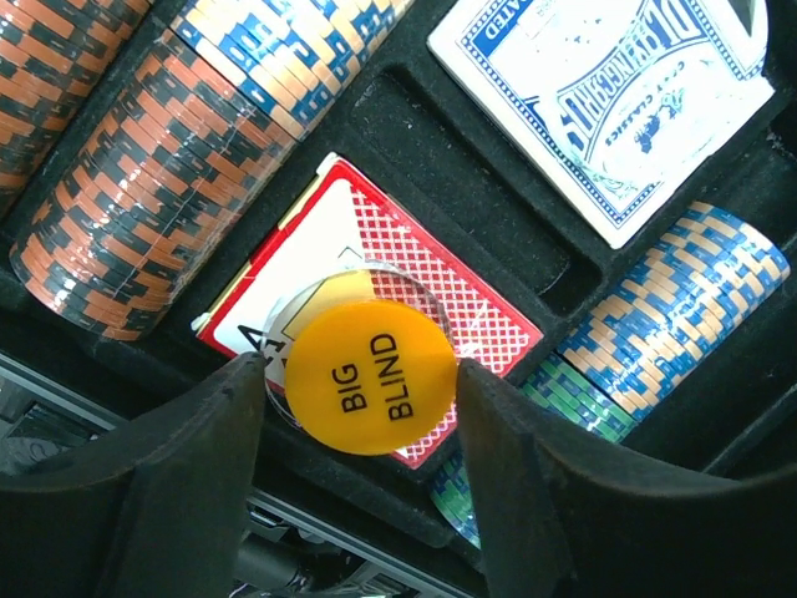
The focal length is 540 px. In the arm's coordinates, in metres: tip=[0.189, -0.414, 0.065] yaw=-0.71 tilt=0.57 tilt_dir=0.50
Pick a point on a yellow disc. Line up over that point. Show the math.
Yellow disc: pixel (370, 370)
Going straight down, the gripper lands at: (357, 367)
Offset right in the image ~ 0.004 m
Offset up in the image ~ 0.000 m
Image right, in the arm's axes = (cos(yaw), sin(yaw)) = (cos(-0.71), sin(-0.71)) = (0.758, -0.652)
Image up, in the arm's axes = (-sin(yaw), cos(yaw)) = (0.652, 0.758)
Move = offset right * image right + offset up * image up = 0.004 * (0.758, -0.652) + 0.000 * (0.652, 0.758) = (0.003, -0.003) m
Goal = tip + move = (0.189, -0.414) + (0.003, -0.003) = (0.192, -0.417) m
Distance to move = sqrt(0.003**2 + (-0.003)**2) = 0.004 m
Already lined up (within 0.02 m)? 0.004 < 0.02, so yes
